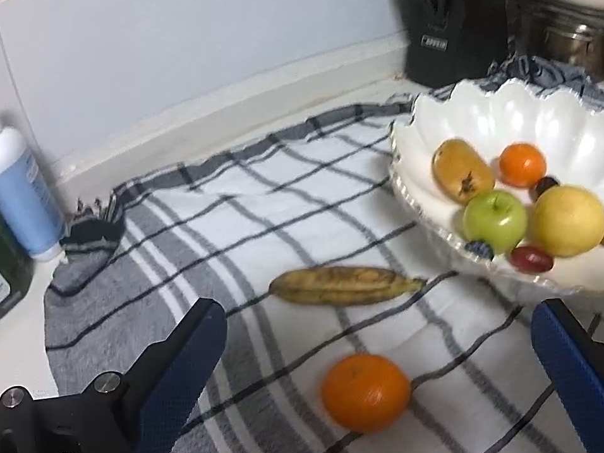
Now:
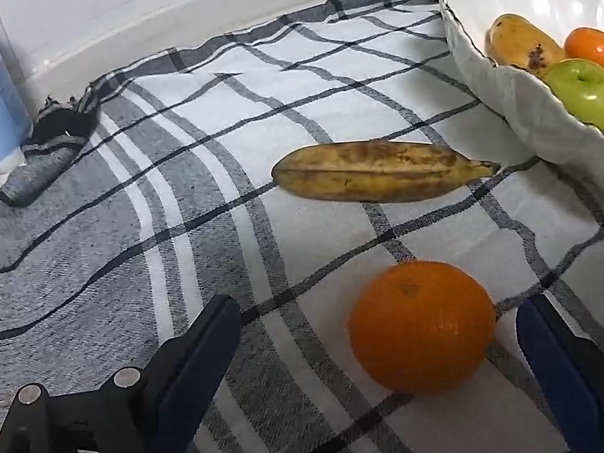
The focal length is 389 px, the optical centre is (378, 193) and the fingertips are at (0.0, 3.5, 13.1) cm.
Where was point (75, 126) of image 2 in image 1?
[108, 233]
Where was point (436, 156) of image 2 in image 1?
[381, 277]
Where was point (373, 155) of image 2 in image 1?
[337, 277]
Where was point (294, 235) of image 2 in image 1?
[286, 330]
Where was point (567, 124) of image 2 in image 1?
[466, 258]
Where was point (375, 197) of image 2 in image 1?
[342, 303]
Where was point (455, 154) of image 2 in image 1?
[394, 274]
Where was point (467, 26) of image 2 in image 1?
[410, 163]
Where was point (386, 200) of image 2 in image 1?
[350, 305]
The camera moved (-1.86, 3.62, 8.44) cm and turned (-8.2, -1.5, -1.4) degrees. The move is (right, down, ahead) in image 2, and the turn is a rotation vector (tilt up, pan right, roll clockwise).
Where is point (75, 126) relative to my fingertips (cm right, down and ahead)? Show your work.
In image 1: (108, 233)
Lens distortion: too large to triangulate
Estimated depth ≈ 21.6 cm
Right of the camera ≈ -22.0 cm
Down from the camera ≈ -4.9 cm
From the fingertips = (right, down, depth) − fingertips = (-22.0, -4.9, 21.6) − (0.0, 3.5, 13.1) = (-22.0, -8.4, 8.5) cm
Between the fingers? no
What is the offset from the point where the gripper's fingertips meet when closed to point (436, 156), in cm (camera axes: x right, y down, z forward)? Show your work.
In image 1: (381, 277)
Lens distortion: small
Corrected for the turn = (381, 277) rotated by (8.2, 1.5, 1.4) degrees = (390, 220)
Parallax in y = 220 − 156 = 64 px
Pixels from centre = 220 − 193 = 27 px
Depth = (focal length × move down − pixels from centre × move ahead) ÷ parallax = (389 × 3.62 − 27 × 8.44) ÷ 64 = (1408.18 − 227.88) ÷ 64 = 1180.3 ÷ 64 = 18.4 cm
Right of the camera = (x − centre x) × depth ÷ focal length = (436 − 378) × 18.4 ÷ 389 = 2.7 cm
Down from the camera = (y − centre y) × depth ÷ focal length = (156 − 193) × 18.4 ÷ 389 = -1.8 cm
From the fingertips = (right, down, depth) − fingertips = (2.7, -1.8, 18.4) − (0.0, 3.5, 13.1) = (2.7, -5.3, 5.3) cm
Between the fingers? no
